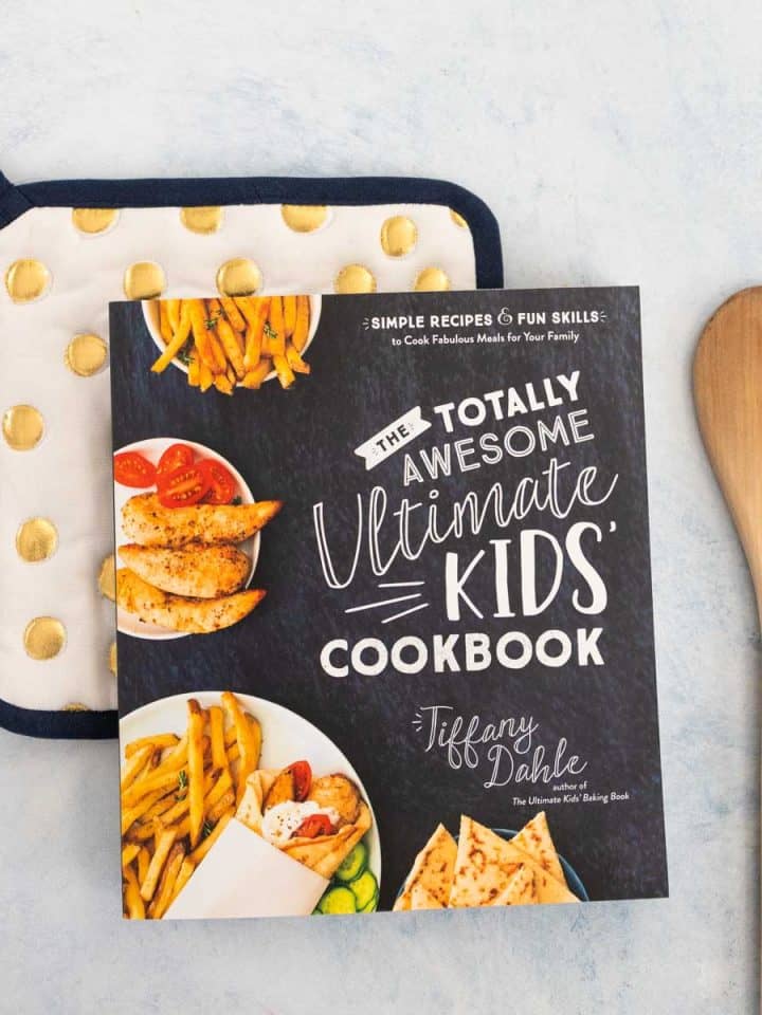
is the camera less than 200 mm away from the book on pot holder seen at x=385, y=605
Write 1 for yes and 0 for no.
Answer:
0
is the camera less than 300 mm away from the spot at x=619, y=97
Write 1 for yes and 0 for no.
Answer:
0
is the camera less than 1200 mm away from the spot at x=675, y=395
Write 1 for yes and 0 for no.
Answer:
1
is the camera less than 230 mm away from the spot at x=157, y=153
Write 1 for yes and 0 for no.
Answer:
0
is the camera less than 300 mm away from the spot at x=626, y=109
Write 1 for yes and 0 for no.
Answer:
0
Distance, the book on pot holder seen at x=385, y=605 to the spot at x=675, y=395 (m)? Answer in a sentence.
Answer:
The distance separating the book on pot holder seen at x=385, y=605 and the spot at x=675, y=395 is roughly 0.14 m.
